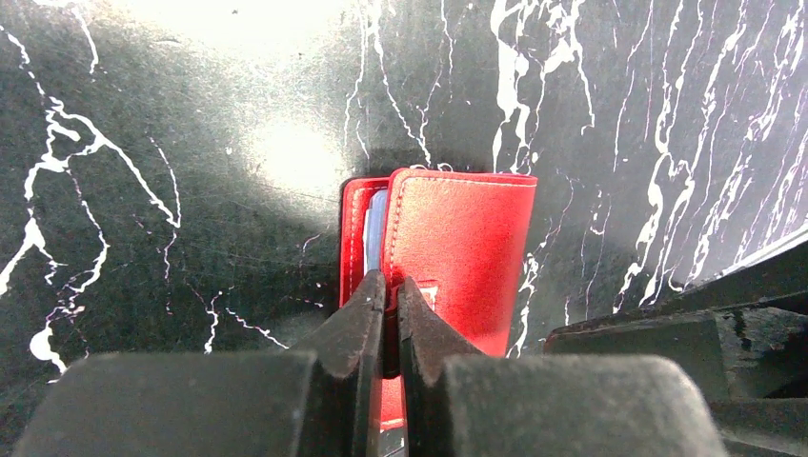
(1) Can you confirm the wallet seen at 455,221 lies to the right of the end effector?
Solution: yes
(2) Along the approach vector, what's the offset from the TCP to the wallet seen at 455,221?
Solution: 1.7 cm
